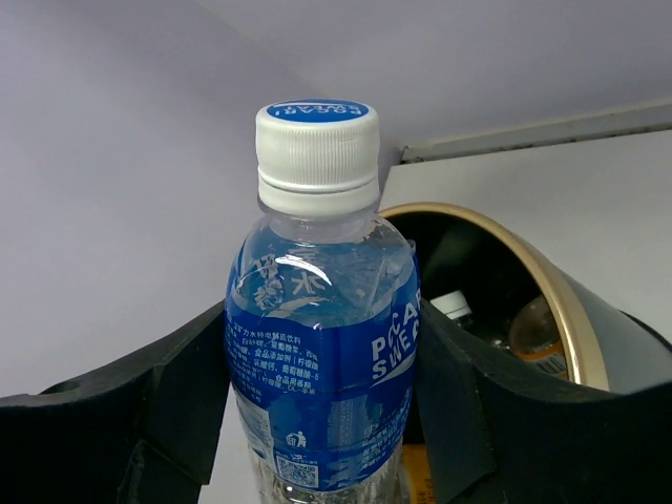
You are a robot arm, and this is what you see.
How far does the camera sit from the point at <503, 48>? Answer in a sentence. Looking through the camera, the point at <503, 48> is about 17.3 inches away.
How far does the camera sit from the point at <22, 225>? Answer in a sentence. Looking through the camera, the point at <22, 225> is about 16.8 inches away.
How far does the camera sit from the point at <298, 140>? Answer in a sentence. Looking through the camera, the point at <298, 140> is about 3.8 inches away.
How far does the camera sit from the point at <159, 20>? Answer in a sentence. Looking through the camera, the point at <159, 20> is about 19.5 inches away.
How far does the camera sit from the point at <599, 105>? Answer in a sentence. Looking through the camera, the point at <599, 105> is about 18.6 inches away.
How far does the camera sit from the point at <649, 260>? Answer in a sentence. Looking through the camera, the point at <649, 260> is about 15.1 inches away.
